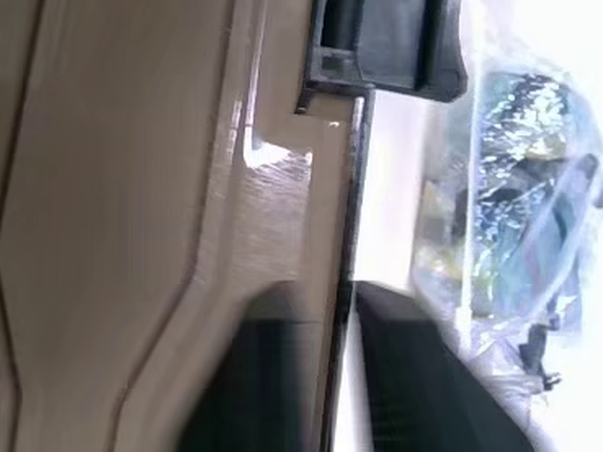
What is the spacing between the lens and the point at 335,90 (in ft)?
0.388

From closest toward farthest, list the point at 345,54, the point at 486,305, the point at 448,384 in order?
the point at 448,384, the point at 345,54, the point at 486,305

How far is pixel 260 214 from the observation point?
121mm

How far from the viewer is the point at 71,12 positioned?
127mm

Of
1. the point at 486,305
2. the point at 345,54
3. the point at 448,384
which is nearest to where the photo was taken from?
the point at 448,384

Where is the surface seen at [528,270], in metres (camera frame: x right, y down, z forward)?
(0.140, 0.028, 0.419)

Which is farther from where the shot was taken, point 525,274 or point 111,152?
point 525,274

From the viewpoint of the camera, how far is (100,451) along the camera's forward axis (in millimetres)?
117

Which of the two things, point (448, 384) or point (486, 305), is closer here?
point (448, 384)

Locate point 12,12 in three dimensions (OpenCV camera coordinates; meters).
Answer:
(-0.059, -0.044, 0.128)

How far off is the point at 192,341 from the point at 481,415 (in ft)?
0.197

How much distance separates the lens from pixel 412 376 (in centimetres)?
7.4

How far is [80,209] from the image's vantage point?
0.121 meters

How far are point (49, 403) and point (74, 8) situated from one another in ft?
0.259

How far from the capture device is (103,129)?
0.124m

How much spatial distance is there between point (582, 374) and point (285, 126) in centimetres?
43.0

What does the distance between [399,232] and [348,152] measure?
275mm

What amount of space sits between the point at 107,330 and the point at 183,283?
1.7 centimetres

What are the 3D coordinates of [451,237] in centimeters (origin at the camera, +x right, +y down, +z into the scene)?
(9.1, 0.7, 40.7)

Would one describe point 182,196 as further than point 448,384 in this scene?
Yes

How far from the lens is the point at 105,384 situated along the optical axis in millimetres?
117

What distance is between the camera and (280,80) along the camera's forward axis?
4.93 inches

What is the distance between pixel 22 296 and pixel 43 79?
4.4 cm
